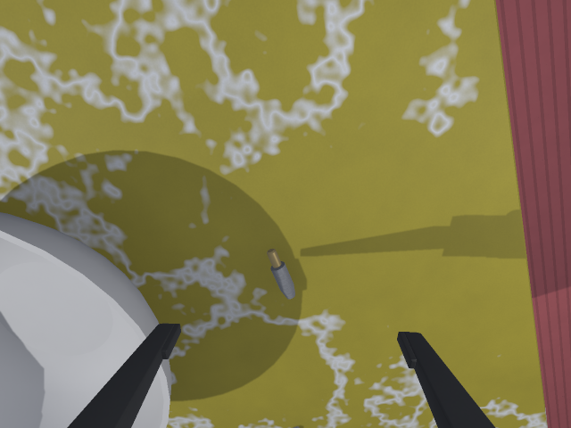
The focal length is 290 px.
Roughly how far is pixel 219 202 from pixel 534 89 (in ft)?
2.966

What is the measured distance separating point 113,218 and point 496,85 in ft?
0.681

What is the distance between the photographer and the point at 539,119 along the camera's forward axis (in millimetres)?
745

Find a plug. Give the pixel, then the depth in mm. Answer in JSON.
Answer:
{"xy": [281, 275], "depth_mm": 169}

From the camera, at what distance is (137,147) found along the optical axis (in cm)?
15.0

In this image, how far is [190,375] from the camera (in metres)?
0.210

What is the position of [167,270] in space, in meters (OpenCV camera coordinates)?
(-0.071, 0.034, 0.177)

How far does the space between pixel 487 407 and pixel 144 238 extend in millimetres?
277

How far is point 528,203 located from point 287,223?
3.136ft

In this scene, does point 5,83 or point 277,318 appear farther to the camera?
point 277,318

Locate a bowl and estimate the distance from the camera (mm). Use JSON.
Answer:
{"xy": [66, 329], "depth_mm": 188}

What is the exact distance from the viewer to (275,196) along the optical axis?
0.160m

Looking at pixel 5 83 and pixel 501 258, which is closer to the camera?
pixel 5 83

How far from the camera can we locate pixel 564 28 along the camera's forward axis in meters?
0.671

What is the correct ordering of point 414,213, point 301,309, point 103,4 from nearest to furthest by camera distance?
1. point 103,4
2. point 414,213
3. point 301,309

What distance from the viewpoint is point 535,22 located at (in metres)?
0.666

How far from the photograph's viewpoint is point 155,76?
0.451 feet

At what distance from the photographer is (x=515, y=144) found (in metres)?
0.768

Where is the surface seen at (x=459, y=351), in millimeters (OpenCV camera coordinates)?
(121, 95, 203)
